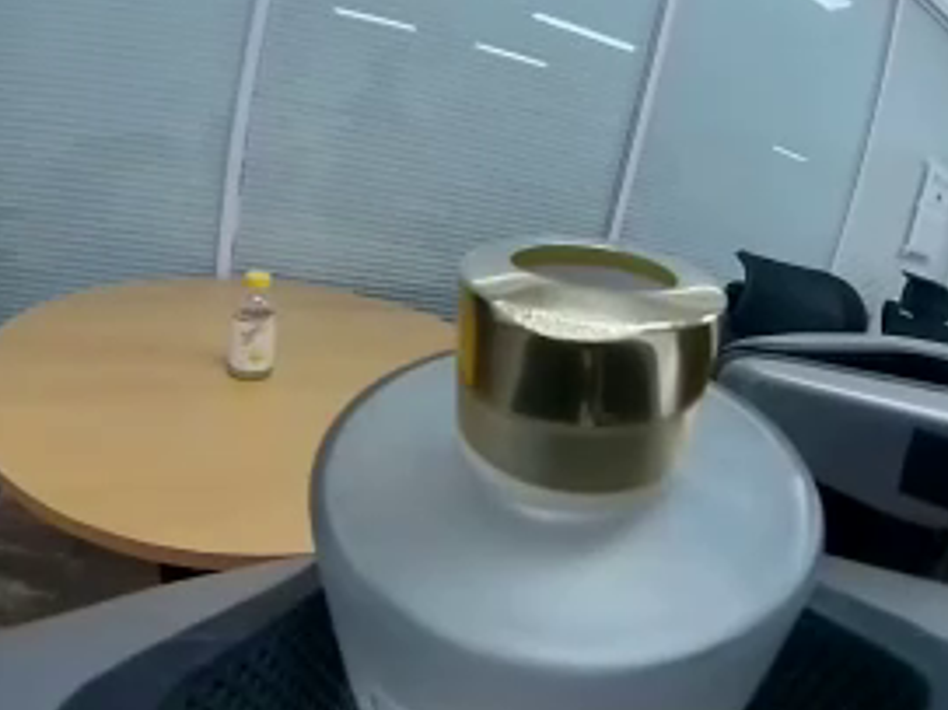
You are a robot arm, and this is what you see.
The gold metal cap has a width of 25 millimetres.
